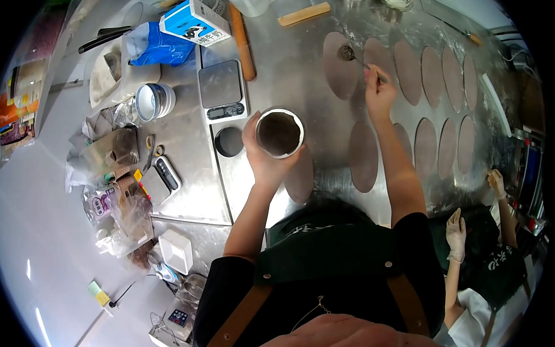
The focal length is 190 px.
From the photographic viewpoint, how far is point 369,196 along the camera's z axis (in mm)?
519

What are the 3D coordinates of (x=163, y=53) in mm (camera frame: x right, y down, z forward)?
(-301, -325, 353)

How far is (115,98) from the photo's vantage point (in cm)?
50.3

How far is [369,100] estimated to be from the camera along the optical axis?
322 millimetres

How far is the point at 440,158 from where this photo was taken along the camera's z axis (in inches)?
16.72

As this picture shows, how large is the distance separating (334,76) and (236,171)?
1.334ft

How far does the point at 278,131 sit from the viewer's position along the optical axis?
0.379 m

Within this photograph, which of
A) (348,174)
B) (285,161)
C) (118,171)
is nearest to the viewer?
(285,161)

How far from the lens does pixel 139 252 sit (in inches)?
27.35

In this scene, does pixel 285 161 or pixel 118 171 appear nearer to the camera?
pixel 285 161

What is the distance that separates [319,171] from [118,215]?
2.667 feet

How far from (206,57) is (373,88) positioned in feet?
1.576

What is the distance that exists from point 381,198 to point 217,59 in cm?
66.8

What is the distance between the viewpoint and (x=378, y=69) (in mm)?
301

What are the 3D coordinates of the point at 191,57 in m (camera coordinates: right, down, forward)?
(-0.268, -0.369, 0.459)

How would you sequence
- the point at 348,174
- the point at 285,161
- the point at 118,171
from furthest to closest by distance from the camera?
the point at 118,171 > the point at 348,174 > the point at 285,161

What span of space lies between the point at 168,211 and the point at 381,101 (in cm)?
85.4

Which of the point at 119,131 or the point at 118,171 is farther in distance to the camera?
the point at 118,171

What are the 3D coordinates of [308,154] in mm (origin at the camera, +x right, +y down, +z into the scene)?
(87, -52, 516)

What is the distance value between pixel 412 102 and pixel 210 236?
85.1 cm

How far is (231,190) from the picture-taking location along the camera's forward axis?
0.606 m

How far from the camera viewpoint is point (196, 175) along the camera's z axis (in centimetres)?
60.7
